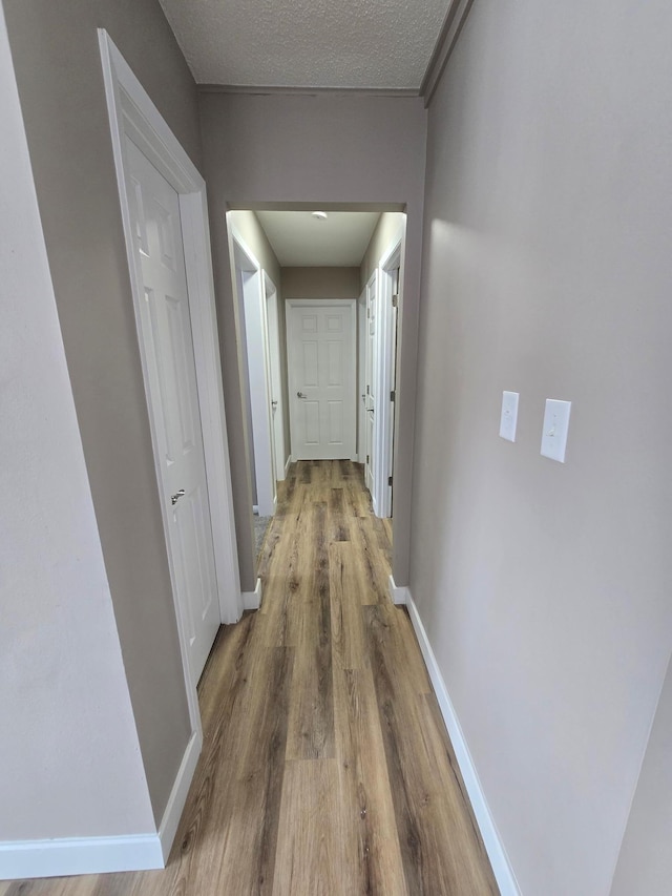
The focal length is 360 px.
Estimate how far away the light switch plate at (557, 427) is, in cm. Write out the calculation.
Opposite edges: (559, 400), (551, 460)
Real span ~ 12.2 cm
Apparent span = sqrt((559 - 551)**2 + (460 - 400)**2) = 61 px
Distance from the camera = focal length * real span / apparent span = 360 * 12.2 / 61 = 72.0 cm
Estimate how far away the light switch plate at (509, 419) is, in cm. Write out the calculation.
Opposite edges: (511, 391), (506, 440)
Real span ~ 12.4 cm
Apparent span = sqrt((511 - 506)**2 + (440 - 391)**2) = 49 px
Distance from the camera = focal length * real span / apparent span = 360 * 12.4 / 49 = 91.1 cm
